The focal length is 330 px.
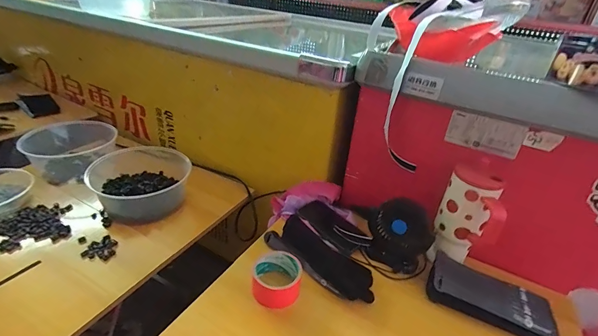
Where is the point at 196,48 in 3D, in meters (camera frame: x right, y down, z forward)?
(-0.336, -0.393, 1.069)

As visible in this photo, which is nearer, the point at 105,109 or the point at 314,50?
the point at 105,109

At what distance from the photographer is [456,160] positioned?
0.659 meters

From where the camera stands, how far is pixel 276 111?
4.643 ft

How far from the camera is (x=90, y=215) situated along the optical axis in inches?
31.49

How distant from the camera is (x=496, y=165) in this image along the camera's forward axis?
0.617 metres

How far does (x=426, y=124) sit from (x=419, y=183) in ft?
0.452

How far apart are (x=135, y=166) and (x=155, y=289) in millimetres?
381

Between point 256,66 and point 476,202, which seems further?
point 256,66

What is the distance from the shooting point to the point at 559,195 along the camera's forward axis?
584 mm

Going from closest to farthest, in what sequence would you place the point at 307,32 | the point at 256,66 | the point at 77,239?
the point at 77,239 → the point at 256,66 → the point at 307,32

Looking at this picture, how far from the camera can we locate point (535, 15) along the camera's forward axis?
1.847 m

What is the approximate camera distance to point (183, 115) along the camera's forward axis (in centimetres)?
108.1

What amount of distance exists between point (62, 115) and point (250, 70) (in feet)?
2.447

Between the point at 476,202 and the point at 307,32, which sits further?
the point at 307,32

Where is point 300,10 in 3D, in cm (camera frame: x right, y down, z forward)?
(1.1, -113.3, 234.3)

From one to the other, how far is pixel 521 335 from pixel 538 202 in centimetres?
23.5

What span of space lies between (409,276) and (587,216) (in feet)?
1.064

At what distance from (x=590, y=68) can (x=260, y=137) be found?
1106mm

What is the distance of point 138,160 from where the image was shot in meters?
0.998

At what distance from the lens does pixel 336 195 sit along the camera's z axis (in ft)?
2.724

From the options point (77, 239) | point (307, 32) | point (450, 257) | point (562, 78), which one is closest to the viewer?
point (562, 78)

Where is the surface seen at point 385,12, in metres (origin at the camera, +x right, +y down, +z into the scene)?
(0.196, -0.353, 0.743)
